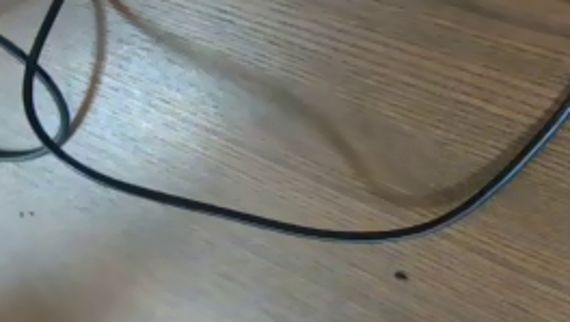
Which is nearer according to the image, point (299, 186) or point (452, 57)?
point (452, 57)

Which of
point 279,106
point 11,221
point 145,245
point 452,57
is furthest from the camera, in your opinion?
point 11,221

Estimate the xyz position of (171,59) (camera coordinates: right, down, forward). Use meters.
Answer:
(-0.041, -0.037, 0.257)

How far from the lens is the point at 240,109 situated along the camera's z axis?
24.6cm

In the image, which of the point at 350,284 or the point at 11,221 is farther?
the point at 11,221

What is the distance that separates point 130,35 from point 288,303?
117 millimetres

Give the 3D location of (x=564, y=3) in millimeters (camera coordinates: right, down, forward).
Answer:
(68, -38, 171)

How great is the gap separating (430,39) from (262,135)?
7.3 cm

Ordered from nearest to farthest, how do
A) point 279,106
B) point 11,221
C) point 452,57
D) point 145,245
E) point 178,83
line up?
point 452,57
point 279,106
point 178,83
point 145,245
point 11,221

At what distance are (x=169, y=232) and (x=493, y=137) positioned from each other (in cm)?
15.0

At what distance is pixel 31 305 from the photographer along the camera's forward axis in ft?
1.281

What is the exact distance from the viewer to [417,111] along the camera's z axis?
0.672 feet

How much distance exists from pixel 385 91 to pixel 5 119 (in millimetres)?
207

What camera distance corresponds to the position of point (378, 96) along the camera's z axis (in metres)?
0.211

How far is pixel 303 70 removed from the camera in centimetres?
22.4

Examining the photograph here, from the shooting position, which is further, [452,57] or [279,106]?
[279,106]

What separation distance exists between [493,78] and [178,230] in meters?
0.152

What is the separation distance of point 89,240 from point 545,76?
0.746ft

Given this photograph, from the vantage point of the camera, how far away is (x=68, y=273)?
354 mm

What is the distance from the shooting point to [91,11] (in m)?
0.273

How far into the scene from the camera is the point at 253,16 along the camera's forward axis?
0.747ft

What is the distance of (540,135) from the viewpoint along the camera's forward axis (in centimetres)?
18.5

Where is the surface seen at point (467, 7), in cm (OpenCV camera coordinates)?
(4.8, -4.0, 18.6)
